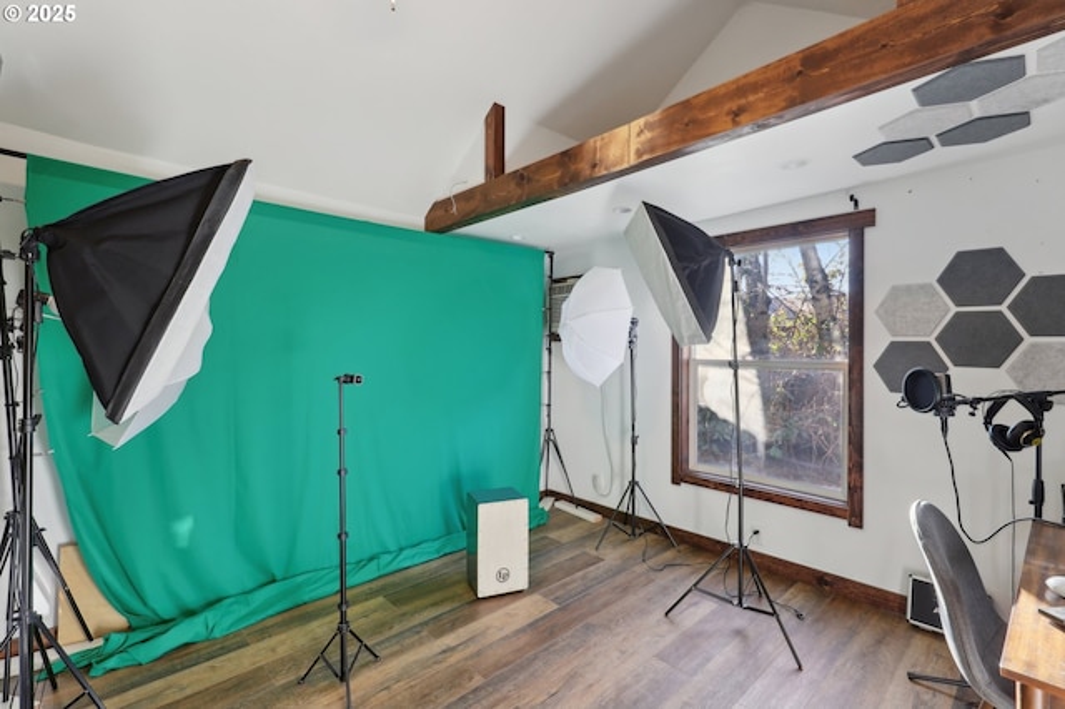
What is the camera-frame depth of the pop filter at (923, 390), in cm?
191.0
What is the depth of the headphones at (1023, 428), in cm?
183.8
